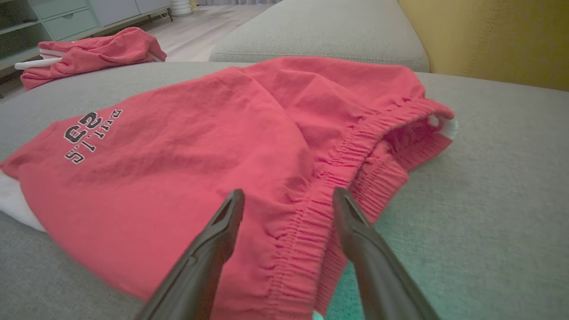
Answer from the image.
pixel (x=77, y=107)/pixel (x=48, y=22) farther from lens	pixel (x=48, y=22)
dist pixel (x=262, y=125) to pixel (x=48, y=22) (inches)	96.1
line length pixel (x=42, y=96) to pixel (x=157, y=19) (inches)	129.5
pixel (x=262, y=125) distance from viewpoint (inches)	6.2
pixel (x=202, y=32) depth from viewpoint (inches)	82.3
